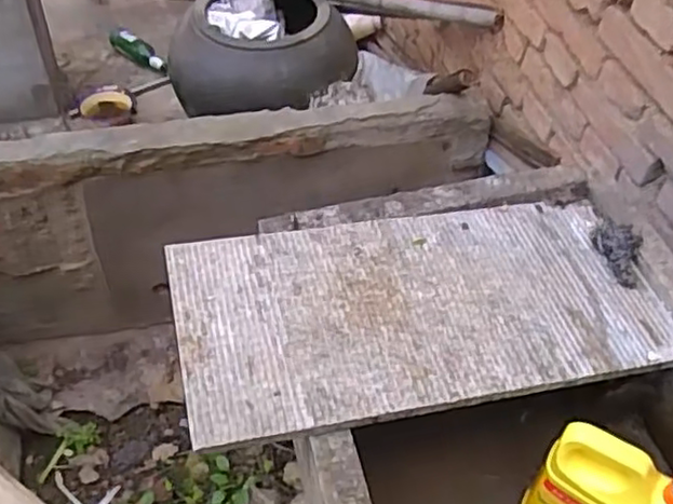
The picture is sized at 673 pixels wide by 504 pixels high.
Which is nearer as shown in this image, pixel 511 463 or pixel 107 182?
pixel 511 463

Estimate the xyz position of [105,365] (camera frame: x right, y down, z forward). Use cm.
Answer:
(-52.8, 25.9, 160.7)

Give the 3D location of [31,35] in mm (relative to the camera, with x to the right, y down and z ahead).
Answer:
(-747, -532, 1736)

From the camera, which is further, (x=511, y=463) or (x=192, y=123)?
(x=192, y=123)

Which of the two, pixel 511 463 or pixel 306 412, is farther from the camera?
pixel 511 463

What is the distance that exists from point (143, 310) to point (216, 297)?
88.6 centimetres

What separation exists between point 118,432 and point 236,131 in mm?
725

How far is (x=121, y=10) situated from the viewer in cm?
219.3

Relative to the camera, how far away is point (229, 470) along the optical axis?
4.887ft

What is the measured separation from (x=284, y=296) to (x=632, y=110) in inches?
24.25

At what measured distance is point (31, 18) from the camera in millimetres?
1797

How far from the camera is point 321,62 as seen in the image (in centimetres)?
153.8

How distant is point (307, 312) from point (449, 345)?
0.168 m

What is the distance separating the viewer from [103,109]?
1.851 meters

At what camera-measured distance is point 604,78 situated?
111.8cm

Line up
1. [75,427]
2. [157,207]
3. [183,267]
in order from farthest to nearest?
[75,427]
[157,207]
[183,267]

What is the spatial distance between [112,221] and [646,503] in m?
1.053

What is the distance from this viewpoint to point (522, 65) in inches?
52.33

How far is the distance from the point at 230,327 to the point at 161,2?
1.600m

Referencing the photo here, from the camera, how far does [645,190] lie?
1.062 metres

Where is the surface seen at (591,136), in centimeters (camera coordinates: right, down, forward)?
(42.1, -19.1, 116.9)

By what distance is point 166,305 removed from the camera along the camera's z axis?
1.644 meters

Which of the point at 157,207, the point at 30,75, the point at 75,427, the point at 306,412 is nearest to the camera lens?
the point at 306,412
